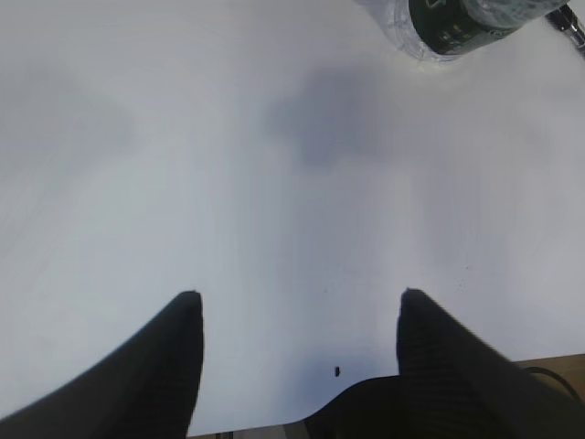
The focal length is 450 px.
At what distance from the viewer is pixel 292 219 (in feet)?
0.930

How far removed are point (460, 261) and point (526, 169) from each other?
0.079 metres

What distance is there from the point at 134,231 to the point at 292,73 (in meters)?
0.136

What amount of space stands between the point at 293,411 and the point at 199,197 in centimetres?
14.6

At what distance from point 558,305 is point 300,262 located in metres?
0.188

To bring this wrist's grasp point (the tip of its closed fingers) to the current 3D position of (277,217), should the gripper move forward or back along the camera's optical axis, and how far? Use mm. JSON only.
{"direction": "forward", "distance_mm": 161}

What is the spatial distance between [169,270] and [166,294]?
1.4cm

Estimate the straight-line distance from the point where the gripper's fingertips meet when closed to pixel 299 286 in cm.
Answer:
16.5

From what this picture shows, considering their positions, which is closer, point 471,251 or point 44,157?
point 44,157

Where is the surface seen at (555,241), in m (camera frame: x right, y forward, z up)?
(0.184, 0.317, -0.026)

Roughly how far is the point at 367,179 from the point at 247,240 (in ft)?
0.286

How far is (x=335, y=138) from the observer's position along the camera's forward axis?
0.944 feet

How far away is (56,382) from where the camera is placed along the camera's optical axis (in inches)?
10.26

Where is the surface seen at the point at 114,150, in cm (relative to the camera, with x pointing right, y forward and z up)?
(-10.4, 26.5, 3.2)

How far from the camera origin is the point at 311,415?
28.7 cm

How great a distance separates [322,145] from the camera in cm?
28.6

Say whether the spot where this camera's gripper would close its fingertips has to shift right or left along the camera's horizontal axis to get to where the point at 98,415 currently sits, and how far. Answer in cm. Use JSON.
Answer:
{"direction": "left", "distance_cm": 3.1}

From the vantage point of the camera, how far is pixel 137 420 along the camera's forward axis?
0.249 feet

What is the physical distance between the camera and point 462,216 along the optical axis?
0.996 feet

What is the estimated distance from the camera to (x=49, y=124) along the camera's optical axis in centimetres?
25.9

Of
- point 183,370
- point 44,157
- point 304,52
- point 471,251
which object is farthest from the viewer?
point 471,251

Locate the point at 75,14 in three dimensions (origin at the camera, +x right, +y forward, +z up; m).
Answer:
(-0.124, 0.260, 0.109)

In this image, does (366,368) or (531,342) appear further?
(531,342)

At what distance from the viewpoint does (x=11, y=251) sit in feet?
0.842

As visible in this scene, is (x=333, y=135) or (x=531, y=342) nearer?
(x=333, y=135)

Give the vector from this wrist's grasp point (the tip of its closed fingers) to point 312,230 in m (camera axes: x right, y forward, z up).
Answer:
(0.010, 0.165, 0.016)

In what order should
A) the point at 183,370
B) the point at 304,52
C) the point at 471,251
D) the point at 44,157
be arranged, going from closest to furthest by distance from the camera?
the point at 183,370, the point at 44,157, the point at 304,52, the point at 471,251
